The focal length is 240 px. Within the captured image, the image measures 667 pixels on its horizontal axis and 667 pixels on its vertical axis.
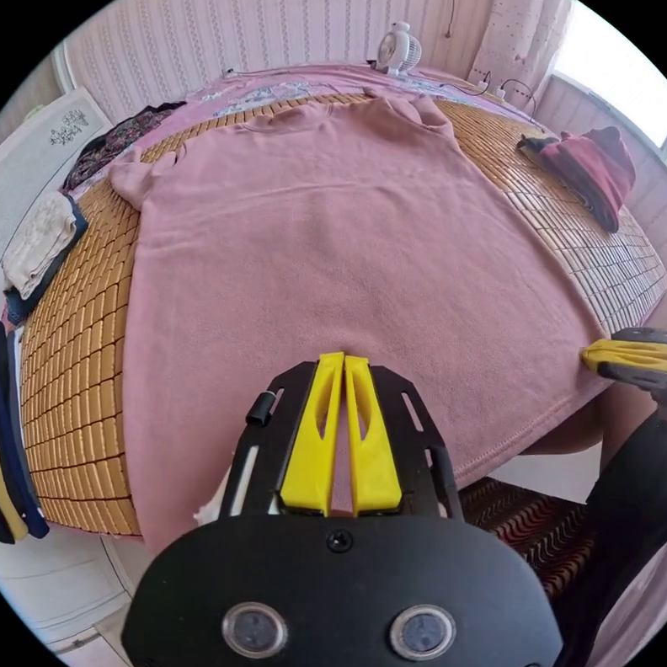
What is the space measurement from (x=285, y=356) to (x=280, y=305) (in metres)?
0.059

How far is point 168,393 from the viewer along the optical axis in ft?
0.718

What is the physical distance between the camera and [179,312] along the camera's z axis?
0.256 m

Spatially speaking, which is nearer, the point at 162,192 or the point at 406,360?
the point at 406,360

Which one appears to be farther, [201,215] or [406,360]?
[201,215]

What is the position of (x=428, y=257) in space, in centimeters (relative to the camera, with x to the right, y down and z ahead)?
(11.8, -9.8, 27.8)

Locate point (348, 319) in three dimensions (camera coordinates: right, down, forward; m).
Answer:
(0.015, -0.015, 0.246)

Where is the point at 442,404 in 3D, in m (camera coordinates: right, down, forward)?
(0.108, 0.069, 0.212)

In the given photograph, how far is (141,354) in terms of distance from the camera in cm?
23.3

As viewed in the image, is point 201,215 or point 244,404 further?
point 201,215

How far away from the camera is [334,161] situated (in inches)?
14.91

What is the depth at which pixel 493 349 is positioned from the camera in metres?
0.229

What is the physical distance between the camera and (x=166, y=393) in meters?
0.219

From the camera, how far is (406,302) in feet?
0.830

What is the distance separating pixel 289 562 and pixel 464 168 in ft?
1.884

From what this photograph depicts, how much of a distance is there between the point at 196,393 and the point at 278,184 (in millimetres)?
336

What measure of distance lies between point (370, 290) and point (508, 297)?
0.600 feet

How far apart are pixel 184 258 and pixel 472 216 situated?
1.425ft

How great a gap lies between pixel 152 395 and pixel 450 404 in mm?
321

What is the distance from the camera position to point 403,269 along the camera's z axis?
0.271 m

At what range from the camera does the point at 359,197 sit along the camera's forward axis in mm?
328
